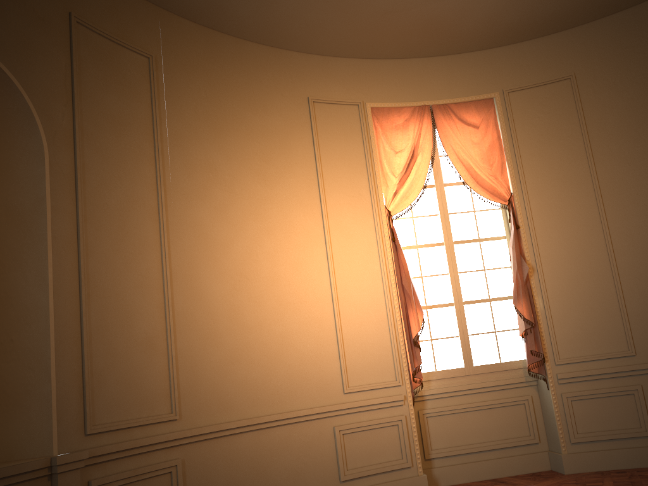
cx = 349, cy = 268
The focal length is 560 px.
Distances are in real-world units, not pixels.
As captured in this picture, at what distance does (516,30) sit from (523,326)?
116 inches

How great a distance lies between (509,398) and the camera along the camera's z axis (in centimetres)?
542

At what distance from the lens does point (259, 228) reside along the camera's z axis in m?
4.82

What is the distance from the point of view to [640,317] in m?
5.12

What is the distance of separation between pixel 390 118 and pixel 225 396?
3.18 m

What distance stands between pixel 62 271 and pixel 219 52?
2549 mm

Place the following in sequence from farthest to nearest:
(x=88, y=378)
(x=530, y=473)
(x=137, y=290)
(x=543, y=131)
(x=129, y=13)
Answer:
(x=543, y=131)
(x=530, y=473)
(x=129, y=13)
(x=137, y=290)
(x=88, y=378)

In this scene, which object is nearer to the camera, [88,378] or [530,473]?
[88,378]

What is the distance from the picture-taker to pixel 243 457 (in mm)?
4263

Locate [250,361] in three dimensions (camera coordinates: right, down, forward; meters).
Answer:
(-0.79, 0.74, 4.49)

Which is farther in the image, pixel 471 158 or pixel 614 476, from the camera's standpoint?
pixel 471 158

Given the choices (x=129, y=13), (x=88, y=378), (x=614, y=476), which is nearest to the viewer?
(x=88, y=378)

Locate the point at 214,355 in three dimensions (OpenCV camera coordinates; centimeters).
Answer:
(-103, 66, 428)

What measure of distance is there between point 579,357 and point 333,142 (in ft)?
10.1

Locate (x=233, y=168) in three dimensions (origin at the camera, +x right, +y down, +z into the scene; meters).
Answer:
(-1.00, -0.86, 4.79)

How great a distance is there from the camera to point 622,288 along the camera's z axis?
5.21m

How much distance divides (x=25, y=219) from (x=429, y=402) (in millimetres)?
3723

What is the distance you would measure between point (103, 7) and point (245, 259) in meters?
2.15

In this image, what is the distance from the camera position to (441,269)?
5648mm

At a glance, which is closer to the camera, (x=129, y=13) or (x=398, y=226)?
(x=129, y=13)

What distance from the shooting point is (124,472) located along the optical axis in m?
3.49

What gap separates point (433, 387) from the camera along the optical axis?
538 cm

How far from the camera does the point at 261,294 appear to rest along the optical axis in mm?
4695
